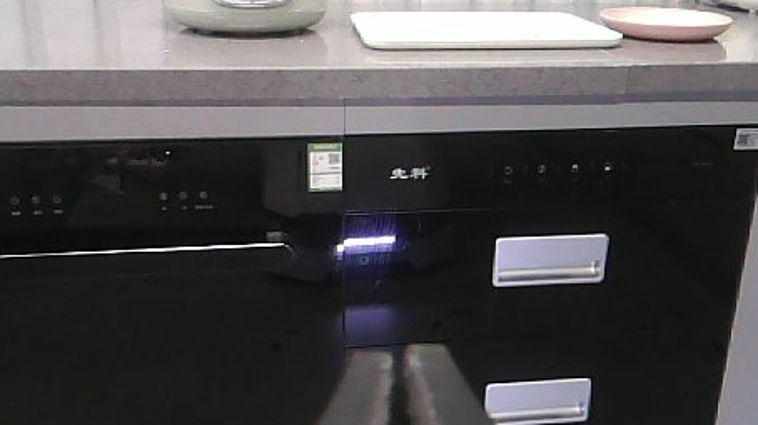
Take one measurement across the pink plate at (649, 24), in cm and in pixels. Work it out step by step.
Physical size ≈ 17.9 cm
Opposite edges: (605, 24), (730, 24)
Apparent size = 730 - 605 = 125 px
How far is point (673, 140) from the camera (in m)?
1.122
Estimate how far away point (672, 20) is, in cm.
135.4
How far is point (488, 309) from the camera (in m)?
1.143
